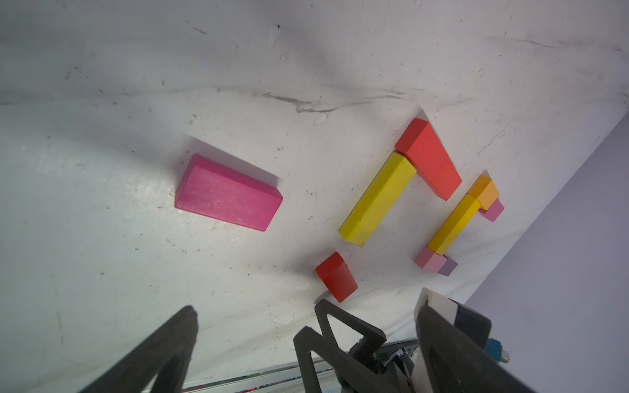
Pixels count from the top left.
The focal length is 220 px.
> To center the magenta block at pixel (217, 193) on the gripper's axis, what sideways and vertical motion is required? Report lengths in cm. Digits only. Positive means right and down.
-5.4, -2.9
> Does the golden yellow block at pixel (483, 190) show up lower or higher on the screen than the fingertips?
higher
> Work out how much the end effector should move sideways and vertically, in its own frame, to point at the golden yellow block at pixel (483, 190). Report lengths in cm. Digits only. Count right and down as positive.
+23.8, +4.4
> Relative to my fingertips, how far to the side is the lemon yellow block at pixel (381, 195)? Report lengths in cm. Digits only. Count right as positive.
+6.6
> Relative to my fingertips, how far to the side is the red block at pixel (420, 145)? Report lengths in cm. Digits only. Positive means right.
+9.8
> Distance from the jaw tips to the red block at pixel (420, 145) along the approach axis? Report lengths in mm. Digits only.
130
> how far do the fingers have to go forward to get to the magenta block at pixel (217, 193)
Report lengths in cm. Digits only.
5.4
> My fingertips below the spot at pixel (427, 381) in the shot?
no
